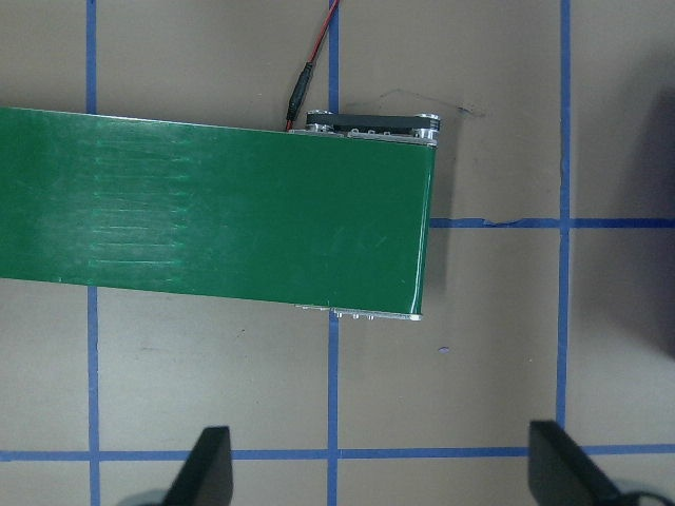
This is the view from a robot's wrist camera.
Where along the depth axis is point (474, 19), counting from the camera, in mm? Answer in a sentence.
Point (474, 19) lies at roughly 494 mm from the camera.
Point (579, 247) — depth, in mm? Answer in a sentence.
Seen from the camera, point (579, 247) lies at a depth of 505 mm.
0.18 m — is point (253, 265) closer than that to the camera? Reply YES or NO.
NO.
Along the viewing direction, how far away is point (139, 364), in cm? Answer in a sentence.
The camera sees point (139, 364) at a depth of 49.6 cm.
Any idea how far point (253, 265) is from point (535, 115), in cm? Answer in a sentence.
The vector from point (253, 265) to point (535, 115) has a length of 32.2 cm.
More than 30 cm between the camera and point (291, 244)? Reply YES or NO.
YES.
